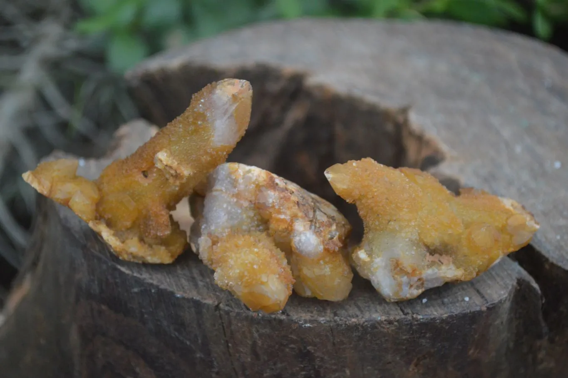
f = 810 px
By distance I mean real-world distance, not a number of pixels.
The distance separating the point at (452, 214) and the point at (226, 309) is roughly 8.4 centimetres.
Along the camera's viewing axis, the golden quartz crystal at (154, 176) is 28.4 centimetres out.
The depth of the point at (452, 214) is 28.0 centimetres.
